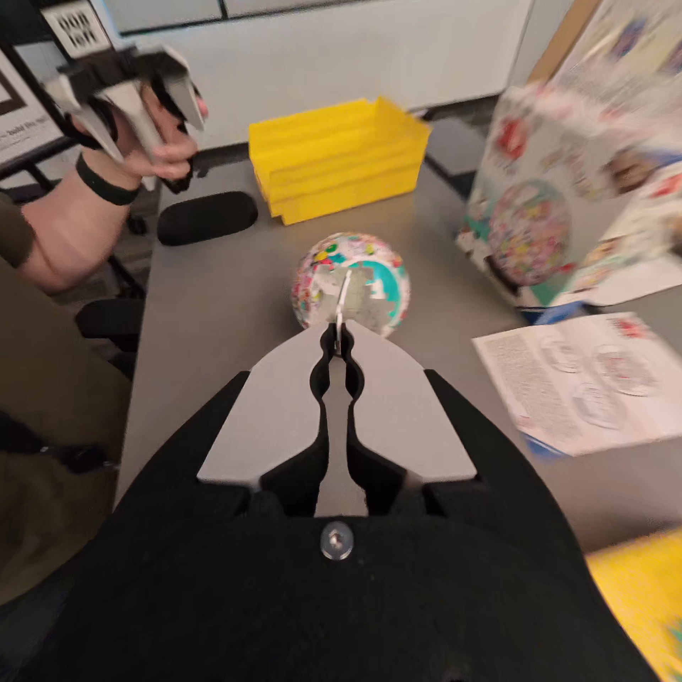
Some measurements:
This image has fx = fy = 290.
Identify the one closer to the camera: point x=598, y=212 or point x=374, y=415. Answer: Point x=374, y=415 is closer to the camera.
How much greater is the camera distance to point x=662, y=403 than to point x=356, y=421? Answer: Around 0.220 meters deeper.
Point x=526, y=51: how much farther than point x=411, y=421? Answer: About 2.424 meters further away.
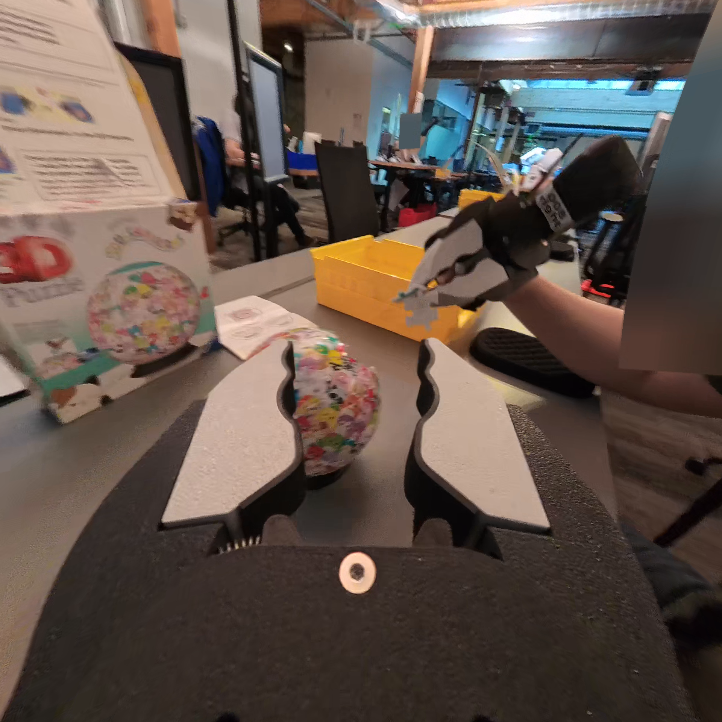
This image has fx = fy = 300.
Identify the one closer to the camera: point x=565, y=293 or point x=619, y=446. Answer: Point x=565, y=293 is closer to the camera.
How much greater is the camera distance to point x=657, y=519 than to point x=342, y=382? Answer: Around 0.847 meters deeper.
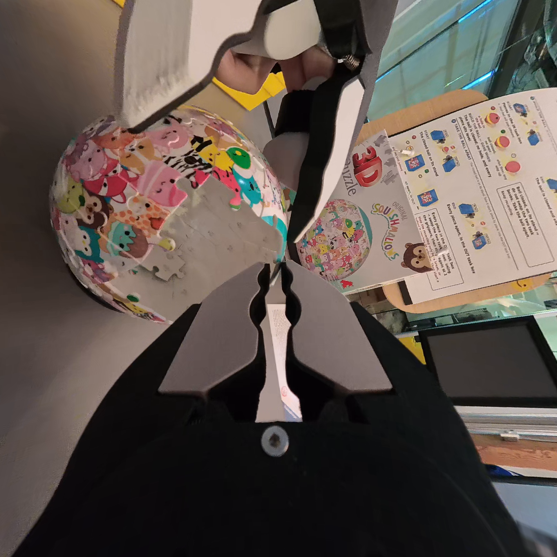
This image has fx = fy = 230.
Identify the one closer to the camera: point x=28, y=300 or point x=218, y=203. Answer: Point x=218, y=203 is closer to the camera.
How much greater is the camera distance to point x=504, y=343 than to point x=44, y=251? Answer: Around 0.569 meters deeper.
